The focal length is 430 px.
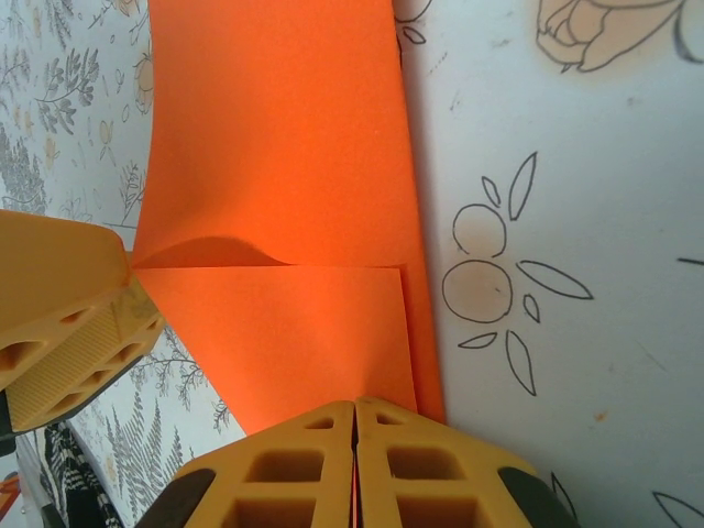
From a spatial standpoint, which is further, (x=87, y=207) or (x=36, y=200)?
(x=36, y=200)

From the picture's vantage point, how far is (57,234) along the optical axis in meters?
0.096

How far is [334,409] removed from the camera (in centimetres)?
8.5

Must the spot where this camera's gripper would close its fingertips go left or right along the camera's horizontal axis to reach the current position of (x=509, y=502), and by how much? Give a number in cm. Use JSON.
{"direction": "right", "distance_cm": 2.0}

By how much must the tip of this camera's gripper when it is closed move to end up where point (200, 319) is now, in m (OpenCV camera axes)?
(-0.044, -0.018, 0.029)

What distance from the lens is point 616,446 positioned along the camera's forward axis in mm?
61

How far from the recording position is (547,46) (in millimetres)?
59

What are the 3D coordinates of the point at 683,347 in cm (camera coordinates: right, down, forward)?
(4.1, 1.0, 5.4)

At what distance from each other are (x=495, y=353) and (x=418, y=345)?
15mm

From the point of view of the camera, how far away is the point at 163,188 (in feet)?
0.424

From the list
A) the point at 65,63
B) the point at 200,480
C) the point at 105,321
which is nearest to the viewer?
the point at 200,480

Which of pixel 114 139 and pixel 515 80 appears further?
pixel 114 139

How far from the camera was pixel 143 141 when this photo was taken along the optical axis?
0.504ft

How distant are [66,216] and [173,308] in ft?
0.527

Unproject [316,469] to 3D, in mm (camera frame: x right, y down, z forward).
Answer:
(-6, 35, 73)

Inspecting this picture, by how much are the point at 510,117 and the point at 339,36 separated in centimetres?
3.7

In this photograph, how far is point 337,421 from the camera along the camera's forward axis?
0.080m

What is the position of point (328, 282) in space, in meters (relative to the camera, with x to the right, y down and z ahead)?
(-0.005, 0.004, 0.091)

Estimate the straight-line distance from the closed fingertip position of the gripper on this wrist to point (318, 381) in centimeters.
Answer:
1.2

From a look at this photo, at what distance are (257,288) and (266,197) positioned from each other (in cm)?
2.3

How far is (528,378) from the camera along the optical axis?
0.224ft

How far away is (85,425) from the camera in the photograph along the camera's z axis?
28.1cm

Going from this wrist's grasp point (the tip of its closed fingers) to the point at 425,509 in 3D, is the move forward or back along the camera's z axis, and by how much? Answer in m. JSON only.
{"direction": "back", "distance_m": 0.034}

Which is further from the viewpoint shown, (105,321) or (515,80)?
(105,321)

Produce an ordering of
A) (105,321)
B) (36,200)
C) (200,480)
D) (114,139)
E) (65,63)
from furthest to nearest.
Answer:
(36,200)
(65,63)
(114,139)
(105,321)
(200,480)

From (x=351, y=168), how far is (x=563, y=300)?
0.143ft
